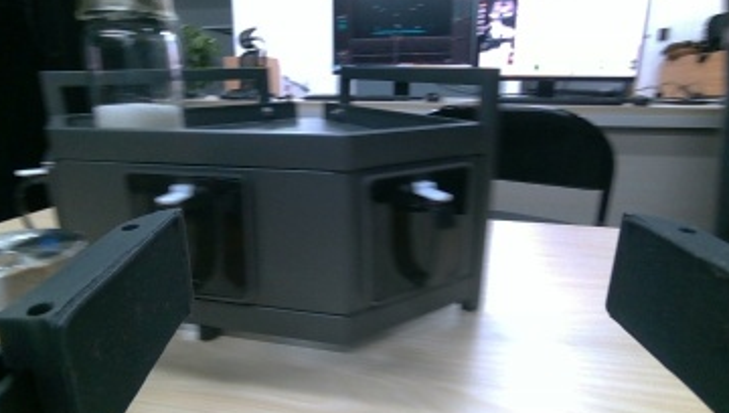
[request] Relative to the surface at (252, 167), how far back does the surface at (357, 1) sit?
[reply] ~170.5 cm.
[request] Relative to the surface at (624, 373), how far back does the surface at (339, 1) sit?
[reply] ~170.7 cm.
[request] Relative to the surface at (460, 195), how far back does the surface at (634, 29) sit?
[reply] ~141.3 cm.
